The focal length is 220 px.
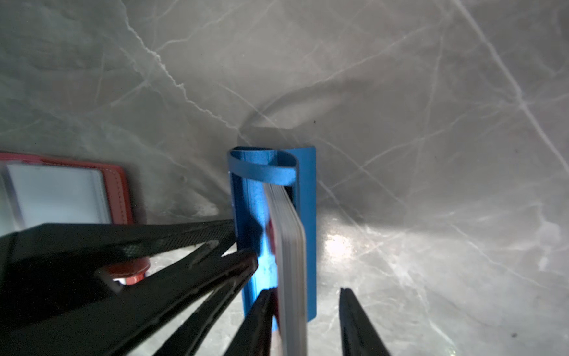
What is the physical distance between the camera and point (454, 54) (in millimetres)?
87

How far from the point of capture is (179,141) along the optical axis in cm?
13.0

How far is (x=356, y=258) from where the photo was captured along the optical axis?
12.5 centimetres

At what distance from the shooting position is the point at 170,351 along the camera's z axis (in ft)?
0.323

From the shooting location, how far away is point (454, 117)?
9.3 cm

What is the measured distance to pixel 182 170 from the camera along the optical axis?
0.443 ft

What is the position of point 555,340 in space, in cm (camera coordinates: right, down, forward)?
(15.5, 8.7, 11.0)

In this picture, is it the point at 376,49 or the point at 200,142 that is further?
the point at 200,142

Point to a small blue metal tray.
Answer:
[308, 189]

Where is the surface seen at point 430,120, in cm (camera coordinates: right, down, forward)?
(6.9, -2.5, 9.6)

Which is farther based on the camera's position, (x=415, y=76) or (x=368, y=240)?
(x=368, y=240)

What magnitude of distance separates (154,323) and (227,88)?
9.9 centimetres

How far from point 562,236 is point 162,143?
0.217 metres

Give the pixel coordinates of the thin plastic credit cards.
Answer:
(291, 257)

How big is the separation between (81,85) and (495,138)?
219 millimetres

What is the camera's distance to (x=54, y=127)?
148 mm

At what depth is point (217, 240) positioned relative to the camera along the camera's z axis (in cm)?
12.7

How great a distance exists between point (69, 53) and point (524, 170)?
0.793 ft
